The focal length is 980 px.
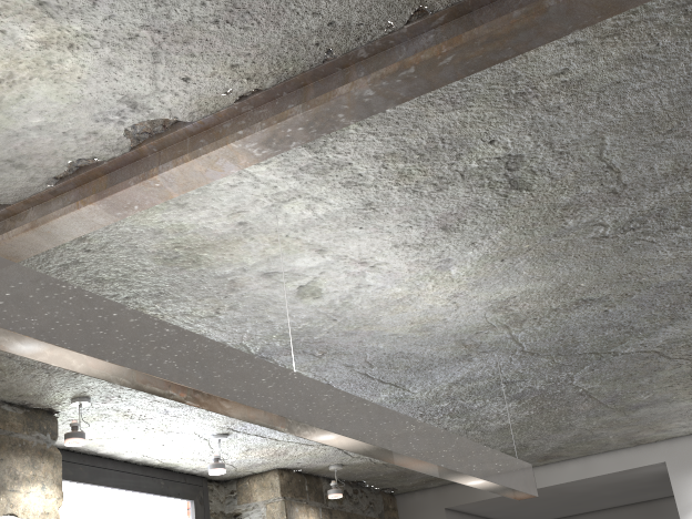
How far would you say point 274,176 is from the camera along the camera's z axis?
2.16 m

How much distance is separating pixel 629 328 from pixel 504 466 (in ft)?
2.41

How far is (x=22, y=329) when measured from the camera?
140 centimetres

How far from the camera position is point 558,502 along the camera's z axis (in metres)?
6.29

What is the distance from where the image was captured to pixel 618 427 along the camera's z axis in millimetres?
5023

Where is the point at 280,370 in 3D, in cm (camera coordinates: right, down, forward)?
(-14, 23, 205)

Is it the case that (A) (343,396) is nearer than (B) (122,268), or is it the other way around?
(A) (343,396)

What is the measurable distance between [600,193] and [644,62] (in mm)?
559

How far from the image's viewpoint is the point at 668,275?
10.1ft

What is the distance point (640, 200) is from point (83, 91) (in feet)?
4.73

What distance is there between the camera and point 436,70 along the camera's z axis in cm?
171

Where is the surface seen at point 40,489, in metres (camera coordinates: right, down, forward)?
(-1.09, 0.82, 3.41)

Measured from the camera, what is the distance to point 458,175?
2275 millimetres

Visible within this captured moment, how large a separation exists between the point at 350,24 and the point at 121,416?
2431 millimetres

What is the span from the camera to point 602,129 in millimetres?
2173

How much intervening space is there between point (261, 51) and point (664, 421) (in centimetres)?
390

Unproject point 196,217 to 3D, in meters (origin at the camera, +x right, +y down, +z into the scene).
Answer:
(-0.35, -0.10, 2.29)

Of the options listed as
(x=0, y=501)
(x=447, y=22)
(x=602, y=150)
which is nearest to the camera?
(x=447, y=22)

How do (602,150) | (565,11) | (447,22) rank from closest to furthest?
(565,11) → (447,22) → (602,150)

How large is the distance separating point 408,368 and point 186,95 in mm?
2008

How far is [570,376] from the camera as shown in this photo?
158 inches

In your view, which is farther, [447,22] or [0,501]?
[0,501]

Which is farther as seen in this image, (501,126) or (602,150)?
(602,150)
